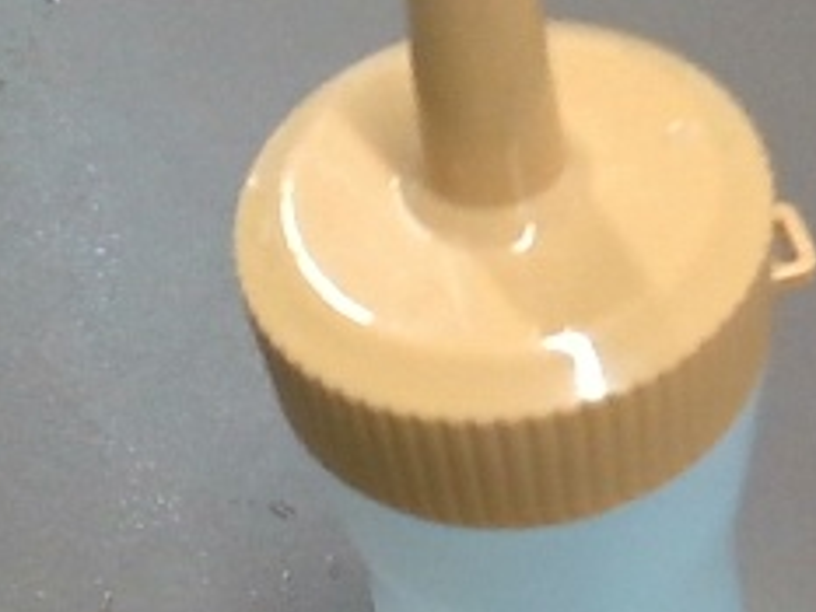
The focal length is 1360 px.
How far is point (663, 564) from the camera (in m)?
0.152
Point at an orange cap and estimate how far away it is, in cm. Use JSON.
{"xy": [516, 239], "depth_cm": 12.4}
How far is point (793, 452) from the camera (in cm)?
29.2
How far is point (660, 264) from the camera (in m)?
0.123
